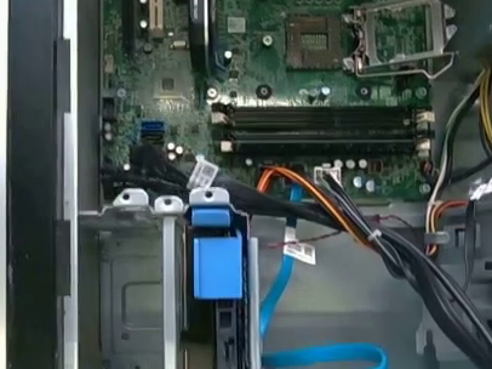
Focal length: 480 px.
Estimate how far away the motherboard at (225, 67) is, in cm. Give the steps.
Actual span ≈ 23.7 cm
Edge pixels: (103, 67), (428, 67)
Span in the image = 428 - 103 = 325 px
Depth = focal length * actual span / span in the image = 480 * 23.7 / 325 = 35.0 cm
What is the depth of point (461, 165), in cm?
36.5
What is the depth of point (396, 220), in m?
0.361
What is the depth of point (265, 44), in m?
0.354
